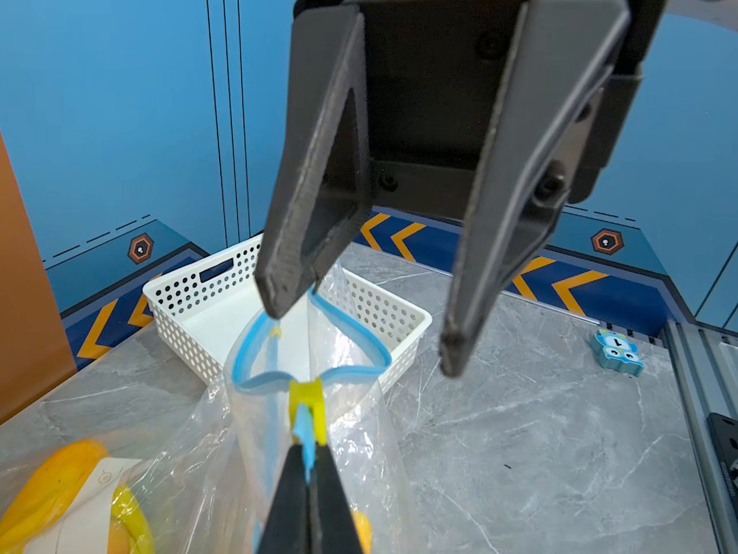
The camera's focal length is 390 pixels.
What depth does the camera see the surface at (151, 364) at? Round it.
About 53 centimetres.
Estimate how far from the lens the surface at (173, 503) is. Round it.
About 39 centimetres.
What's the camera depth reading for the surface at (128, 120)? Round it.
About 48 centimetres.
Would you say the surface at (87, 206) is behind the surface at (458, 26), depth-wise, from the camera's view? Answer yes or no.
Yes.
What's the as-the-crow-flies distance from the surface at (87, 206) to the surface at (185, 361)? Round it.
About 24 centimetres.
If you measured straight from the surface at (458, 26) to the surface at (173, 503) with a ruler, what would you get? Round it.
About 46 centimetres.
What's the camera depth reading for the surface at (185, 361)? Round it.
About 53 centimetres.
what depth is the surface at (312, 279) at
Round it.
About 11 centimetres.
